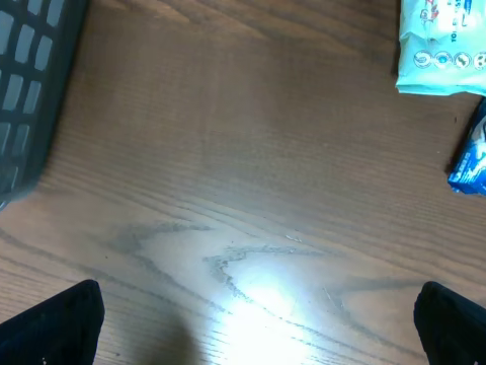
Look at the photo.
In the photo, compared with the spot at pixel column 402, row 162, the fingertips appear lower.
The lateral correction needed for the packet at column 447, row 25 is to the right.
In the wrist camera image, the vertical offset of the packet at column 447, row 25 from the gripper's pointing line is 71 mm up.
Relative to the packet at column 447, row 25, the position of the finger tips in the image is lower.
